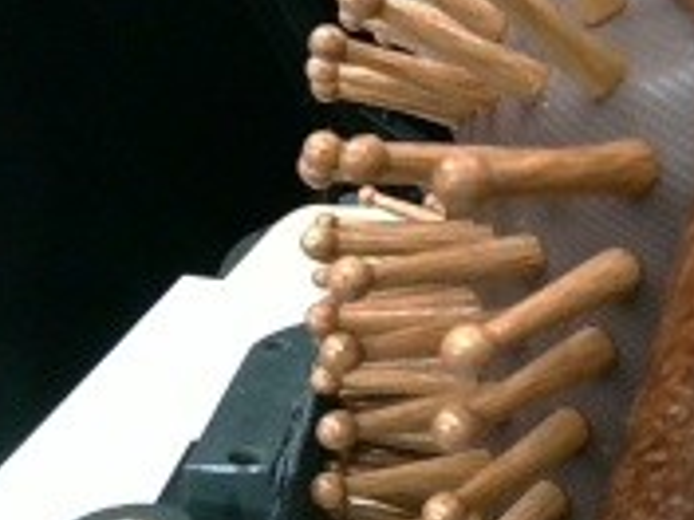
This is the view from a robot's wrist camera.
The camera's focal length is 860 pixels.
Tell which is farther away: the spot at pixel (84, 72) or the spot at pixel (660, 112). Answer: The spot at pixel (84, 72)
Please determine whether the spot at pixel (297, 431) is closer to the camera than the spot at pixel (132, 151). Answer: Yes
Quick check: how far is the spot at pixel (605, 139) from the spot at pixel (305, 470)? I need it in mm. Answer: 41 millimeters
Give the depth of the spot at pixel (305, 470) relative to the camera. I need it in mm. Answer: 82 millimeters
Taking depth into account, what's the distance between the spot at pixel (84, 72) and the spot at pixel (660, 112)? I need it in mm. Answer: 1381 millimeters
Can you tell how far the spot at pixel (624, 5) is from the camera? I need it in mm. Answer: 72 millimeters
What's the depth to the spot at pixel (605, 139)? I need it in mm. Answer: 71 millimeters
